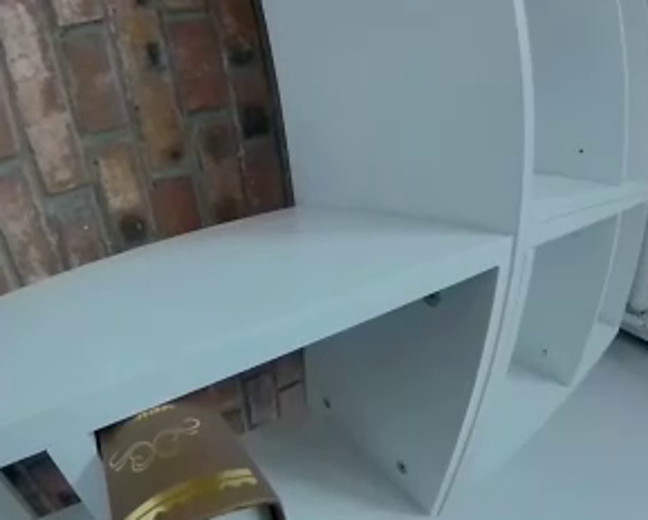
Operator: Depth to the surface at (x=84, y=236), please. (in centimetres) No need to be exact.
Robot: Approximately 31 cm
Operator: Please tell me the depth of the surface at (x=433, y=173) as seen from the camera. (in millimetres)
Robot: Approximately 244 mm
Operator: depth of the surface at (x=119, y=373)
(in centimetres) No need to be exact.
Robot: Approximately 9 cm
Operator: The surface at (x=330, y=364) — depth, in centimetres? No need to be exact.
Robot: Approximately 37 cm
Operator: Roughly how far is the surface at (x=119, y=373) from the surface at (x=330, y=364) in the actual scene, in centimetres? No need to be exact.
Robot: Approximately 30 cm
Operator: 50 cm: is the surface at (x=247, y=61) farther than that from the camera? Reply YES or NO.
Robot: NO
